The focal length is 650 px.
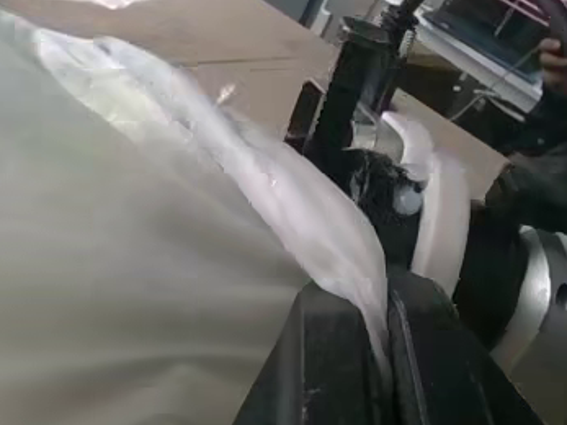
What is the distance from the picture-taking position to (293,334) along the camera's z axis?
7.5 cm

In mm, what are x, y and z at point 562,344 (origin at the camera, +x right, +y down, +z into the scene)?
(79, 37, 179)

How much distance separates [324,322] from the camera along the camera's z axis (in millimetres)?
74

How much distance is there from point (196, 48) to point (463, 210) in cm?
36.6

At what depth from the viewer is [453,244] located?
13.6 centimetres

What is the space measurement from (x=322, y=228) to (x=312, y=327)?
22 mm

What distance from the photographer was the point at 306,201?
0.324 feet

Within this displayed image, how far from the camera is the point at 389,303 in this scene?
79 mm

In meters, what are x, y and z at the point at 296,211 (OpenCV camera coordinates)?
(0.002, 0.000, 0.097)

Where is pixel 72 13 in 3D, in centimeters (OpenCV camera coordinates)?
(-13.4, -12.7, 42.5)

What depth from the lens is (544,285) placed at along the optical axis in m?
0.179

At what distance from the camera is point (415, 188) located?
152 millimetres

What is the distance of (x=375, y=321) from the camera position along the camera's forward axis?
7.6cm

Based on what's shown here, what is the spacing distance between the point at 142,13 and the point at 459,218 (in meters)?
0.396

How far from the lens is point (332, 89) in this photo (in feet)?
0.553

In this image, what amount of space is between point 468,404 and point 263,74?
44.9cm
